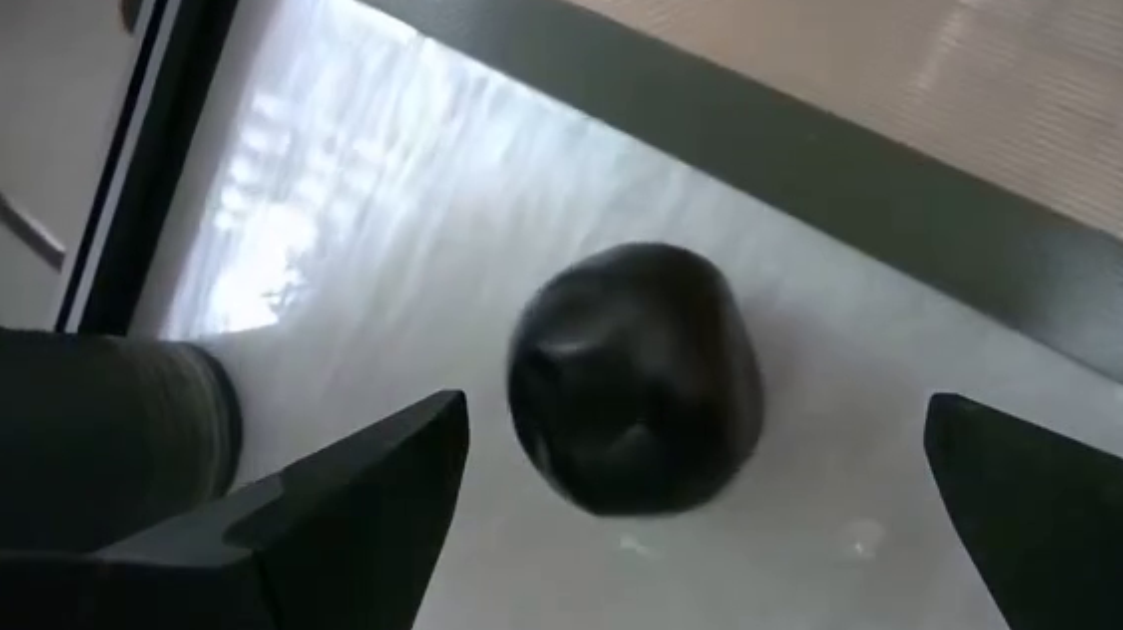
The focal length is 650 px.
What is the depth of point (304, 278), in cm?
21.4
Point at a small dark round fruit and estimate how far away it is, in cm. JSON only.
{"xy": [639, 375], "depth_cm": 11.6}
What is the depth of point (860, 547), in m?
0.149
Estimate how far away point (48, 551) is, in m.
0.164
